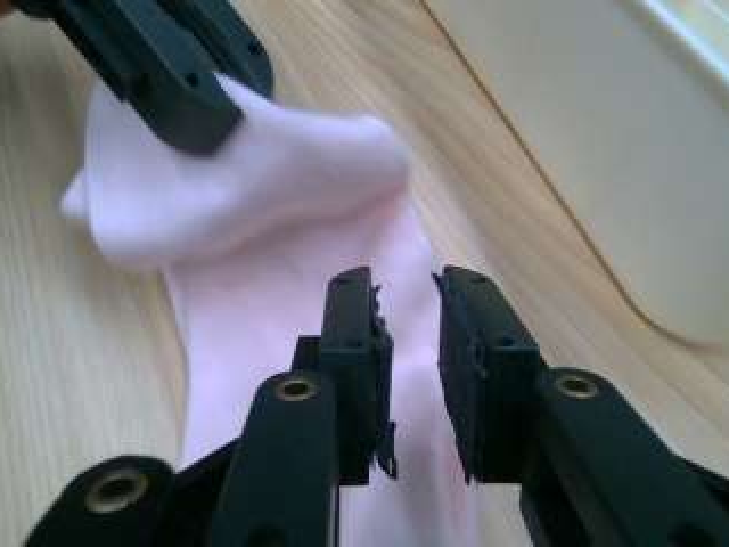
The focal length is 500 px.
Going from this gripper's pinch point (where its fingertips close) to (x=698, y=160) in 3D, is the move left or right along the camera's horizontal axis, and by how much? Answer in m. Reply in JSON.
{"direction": "right", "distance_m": 0.074}

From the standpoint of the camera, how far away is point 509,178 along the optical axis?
194mm

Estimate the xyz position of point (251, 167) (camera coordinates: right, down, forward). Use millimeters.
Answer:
(-26, -25, 115)

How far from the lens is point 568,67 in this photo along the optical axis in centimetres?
15.8

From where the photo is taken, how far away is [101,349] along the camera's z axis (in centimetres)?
15.0

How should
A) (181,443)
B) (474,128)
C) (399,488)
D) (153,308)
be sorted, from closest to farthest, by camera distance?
(399,488)
(181,443)
(153,308)
(474,128)

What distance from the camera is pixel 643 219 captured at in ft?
0.48

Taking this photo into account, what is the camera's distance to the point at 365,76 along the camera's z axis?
0.727 ft

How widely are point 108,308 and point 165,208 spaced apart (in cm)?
5.8

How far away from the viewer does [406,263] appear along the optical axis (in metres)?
0.15

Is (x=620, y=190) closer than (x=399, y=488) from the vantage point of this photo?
No

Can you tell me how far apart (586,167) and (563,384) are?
12.3 centimetres

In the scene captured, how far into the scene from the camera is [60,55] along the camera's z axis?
22.0cm

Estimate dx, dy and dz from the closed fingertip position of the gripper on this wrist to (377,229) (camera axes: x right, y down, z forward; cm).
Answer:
(-0.5, -2.1, 4.6)

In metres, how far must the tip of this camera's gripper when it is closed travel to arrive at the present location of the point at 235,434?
0.05

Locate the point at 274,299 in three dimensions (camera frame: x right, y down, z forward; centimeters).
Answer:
(-2.7, 0.8, 15.0)

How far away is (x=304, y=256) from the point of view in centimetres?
15.6

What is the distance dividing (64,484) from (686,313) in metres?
0.18

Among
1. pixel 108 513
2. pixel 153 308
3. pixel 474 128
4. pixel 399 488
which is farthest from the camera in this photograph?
pixel 474 128

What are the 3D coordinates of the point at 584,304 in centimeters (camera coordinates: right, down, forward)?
(7.4, 1.0, 16.6)

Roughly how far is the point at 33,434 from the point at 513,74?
0.655 ft

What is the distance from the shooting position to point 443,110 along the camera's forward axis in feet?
0.70

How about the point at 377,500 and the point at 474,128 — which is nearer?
the point at 377,500

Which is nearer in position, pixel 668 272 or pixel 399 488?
pixel 399 488

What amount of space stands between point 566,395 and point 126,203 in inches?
4.17

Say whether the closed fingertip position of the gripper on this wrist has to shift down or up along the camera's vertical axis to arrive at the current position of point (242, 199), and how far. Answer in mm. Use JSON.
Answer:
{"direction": "up", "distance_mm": 24}

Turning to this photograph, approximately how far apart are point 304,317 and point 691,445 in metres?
0.12
